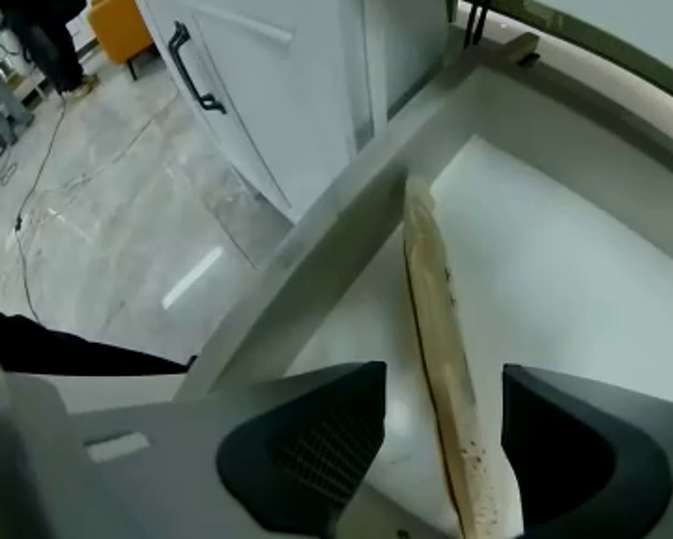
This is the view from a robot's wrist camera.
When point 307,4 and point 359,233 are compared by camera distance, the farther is point 359,233.
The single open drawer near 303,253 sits 12 cm from the camera.
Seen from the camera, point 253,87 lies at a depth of 22 cm.
